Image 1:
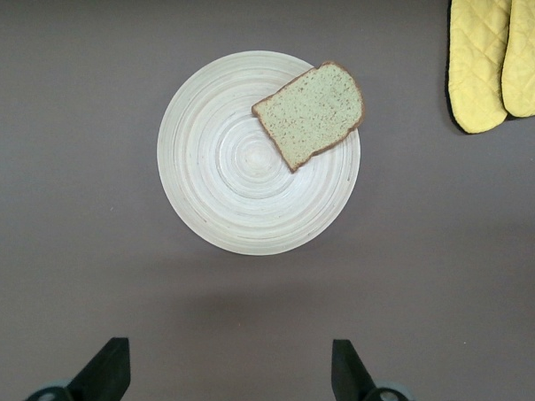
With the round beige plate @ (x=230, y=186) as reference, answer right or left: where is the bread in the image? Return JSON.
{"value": "right"}

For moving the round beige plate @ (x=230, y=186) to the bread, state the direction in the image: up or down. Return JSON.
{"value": "up"}

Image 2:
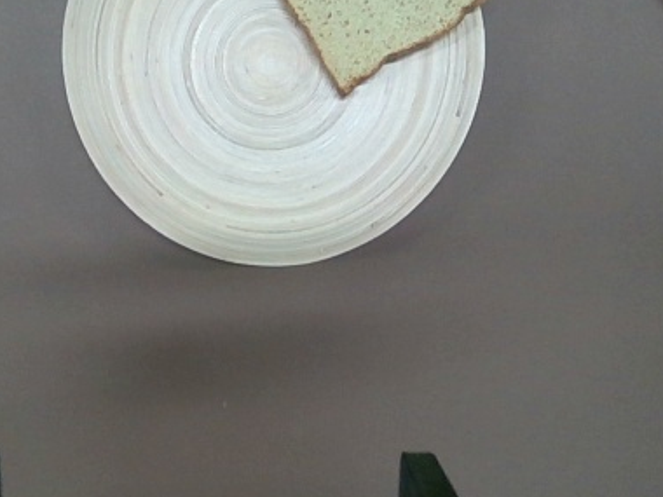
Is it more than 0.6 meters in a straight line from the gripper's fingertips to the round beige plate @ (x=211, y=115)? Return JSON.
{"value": false}

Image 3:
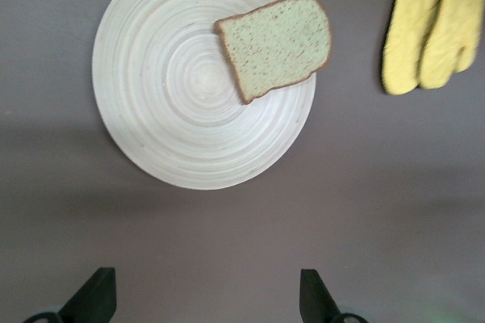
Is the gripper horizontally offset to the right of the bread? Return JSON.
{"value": false}

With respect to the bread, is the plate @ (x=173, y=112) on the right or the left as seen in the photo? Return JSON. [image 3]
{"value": "left"}

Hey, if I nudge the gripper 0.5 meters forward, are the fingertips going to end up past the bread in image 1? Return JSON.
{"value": true}

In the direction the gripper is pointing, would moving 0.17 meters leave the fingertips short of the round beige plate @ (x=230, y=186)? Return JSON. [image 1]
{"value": true}

